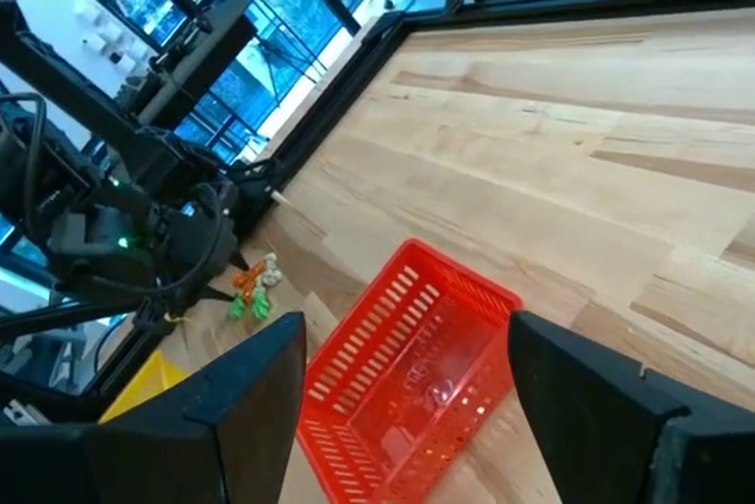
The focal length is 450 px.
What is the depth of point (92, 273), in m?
0.37
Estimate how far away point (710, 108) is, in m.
0.29
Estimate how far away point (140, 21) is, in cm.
268.1
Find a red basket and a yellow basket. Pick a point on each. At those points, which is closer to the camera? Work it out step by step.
Red basket: at (407, 373), depth: about 33.2 cm
Yellow basket: at (158, 366), depth: about 49.0 cm
Comparison: 33.2 < 49.0
Answer: red basket
